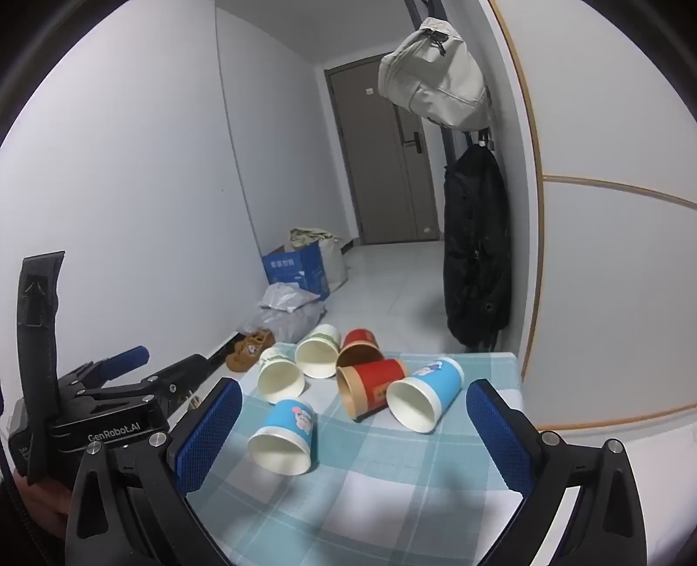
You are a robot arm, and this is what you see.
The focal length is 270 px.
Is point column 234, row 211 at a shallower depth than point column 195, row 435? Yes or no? no
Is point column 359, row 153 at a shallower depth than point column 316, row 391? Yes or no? no
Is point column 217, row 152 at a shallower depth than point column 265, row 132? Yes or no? yes
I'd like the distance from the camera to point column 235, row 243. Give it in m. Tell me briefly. 1.34 metres, roughly.
